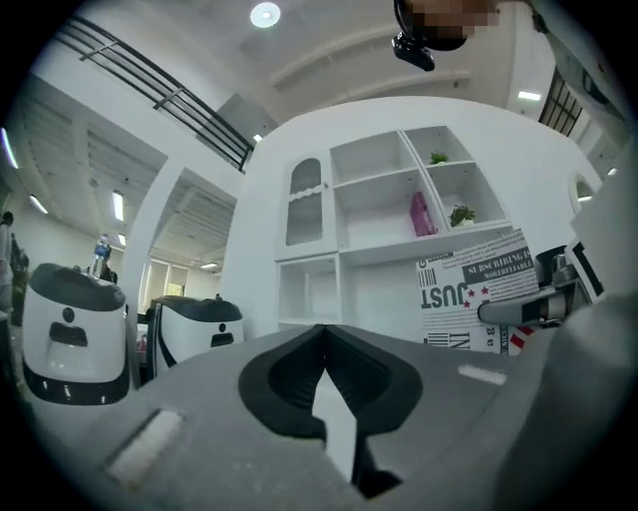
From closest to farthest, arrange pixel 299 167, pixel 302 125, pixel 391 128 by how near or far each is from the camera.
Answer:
pixel 299 167 → pixel 391 128 → pixel 302 125

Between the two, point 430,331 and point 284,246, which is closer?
point 430,331

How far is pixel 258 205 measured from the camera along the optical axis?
55.77 inches

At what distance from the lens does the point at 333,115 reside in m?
1.375

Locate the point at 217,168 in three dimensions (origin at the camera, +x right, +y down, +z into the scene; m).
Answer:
(-1.260, -1.055, 1.512)

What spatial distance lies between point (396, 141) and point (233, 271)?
158.6 centimetres

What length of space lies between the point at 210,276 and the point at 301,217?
6.055 meters

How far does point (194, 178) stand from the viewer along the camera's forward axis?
1312mm

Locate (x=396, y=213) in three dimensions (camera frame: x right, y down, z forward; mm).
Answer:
(413, -216, 745)

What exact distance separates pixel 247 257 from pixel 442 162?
146.9 cm

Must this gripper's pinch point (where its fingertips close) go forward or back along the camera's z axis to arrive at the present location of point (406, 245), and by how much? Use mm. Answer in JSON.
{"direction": "forward", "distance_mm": 384}

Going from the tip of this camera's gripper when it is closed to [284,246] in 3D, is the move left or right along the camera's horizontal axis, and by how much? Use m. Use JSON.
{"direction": "left", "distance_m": 0.162}

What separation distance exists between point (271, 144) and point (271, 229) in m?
1.518

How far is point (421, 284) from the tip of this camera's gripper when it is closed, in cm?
19.9

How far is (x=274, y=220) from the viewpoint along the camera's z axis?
1.214m

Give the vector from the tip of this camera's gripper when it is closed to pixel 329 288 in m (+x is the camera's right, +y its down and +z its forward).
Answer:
(0.046, 0.141, 0.691)

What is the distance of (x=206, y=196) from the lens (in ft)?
5.778

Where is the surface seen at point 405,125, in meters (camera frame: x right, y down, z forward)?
(0.689, -1.029, 0.892)

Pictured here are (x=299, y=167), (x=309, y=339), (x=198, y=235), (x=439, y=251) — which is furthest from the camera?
(x=198, y=235)

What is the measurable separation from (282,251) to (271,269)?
471 millimetres

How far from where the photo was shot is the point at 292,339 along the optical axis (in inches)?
3.29

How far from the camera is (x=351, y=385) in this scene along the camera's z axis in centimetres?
7.3

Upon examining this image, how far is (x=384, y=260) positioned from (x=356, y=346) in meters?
0.664

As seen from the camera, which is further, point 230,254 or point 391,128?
point 230,254

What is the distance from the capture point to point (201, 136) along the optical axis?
1420 millimetres

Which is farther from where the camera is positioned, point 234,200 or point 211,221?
point 211,221

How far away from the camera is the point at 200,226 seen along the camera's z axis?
248.3 cm
